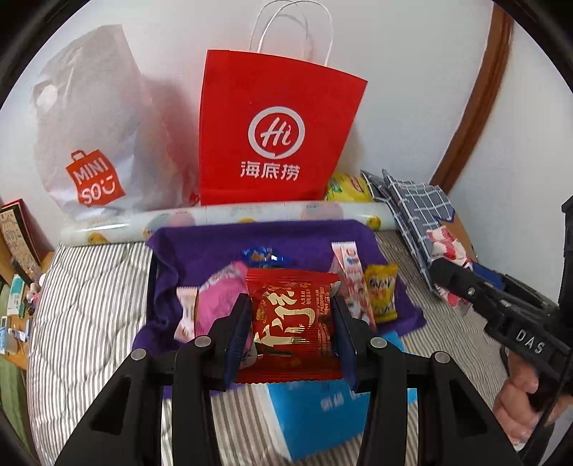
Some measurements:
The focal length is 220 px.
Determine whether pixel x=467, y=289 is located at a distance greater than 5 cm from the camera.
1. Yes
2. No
1
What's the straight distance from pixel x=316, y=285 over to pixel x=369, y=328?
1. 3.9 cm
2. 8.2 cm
1
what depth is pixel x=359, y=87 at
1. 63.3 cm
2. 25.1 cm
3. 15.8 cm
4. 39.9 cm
2
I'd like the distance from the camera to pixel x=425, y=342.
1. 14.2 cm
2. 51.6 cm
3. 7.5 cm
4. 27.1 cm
4
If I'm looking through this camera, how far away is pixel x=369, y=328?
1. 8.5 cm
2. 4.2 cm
1
